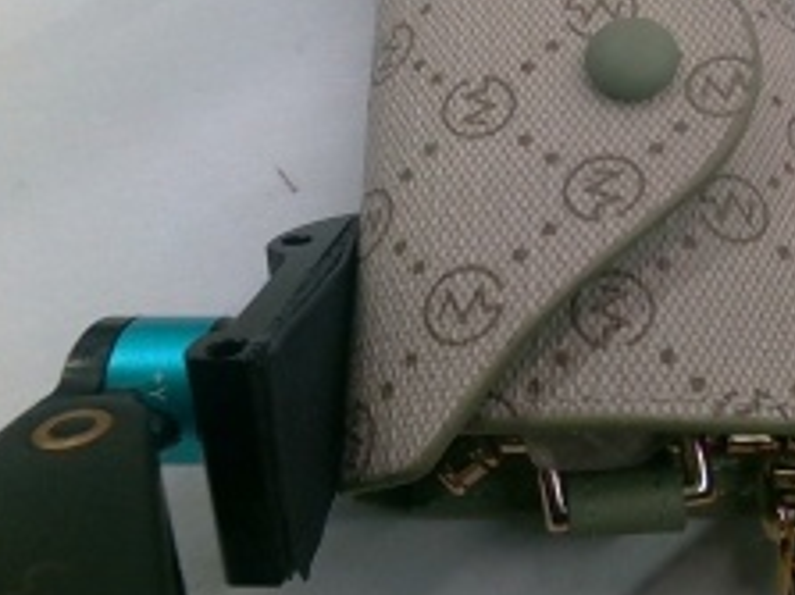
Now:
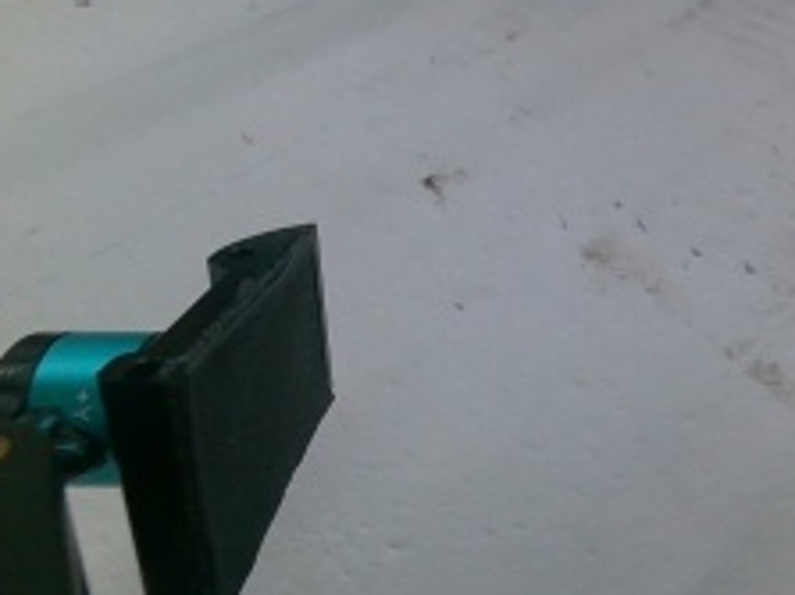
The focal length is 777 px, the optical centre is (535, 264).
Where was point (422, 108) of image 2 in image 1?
hidden
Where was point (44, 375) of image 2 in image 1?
on the gripper
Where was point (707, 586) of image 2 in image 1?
out of view
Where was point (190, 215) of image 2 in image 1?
hidden
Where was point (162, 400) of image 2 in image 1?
on the gripper
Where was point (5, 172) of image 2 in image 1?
out of view
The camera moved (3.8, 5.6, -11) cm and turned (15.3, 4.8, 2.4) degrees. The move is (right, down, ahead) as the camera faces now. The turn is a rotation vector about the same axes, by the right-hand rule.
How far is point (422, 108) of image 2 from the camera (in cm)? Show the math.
Match in image 1: hidden, so can't triangulate
Depth by eye ≈ 23.6 cm
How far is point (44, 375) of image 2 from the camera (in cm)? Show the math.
Match in image 1: it moves with the camera, so can't triangulate
Depth by eye ≈ 7.8 cm
